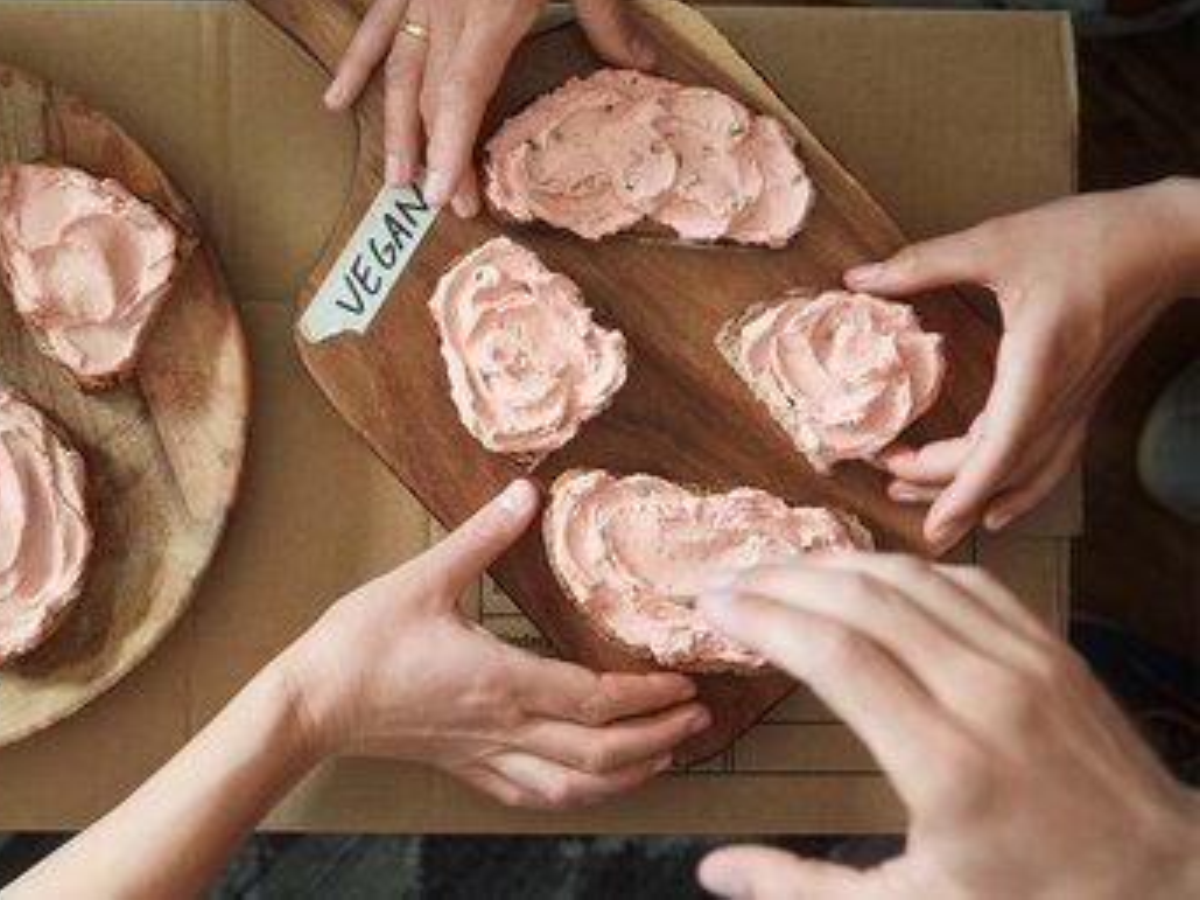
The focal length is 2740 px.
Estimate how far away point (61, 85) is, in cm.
117.6
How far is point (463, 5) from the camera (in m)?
1.155
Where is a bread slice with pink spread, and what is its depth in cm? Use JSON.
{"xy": [648, 162], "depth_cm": 116.4}
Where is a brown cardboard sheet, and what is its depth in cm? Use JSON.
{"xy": [309, 464], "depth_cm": 117.7}
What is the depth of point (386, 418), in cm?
115.9
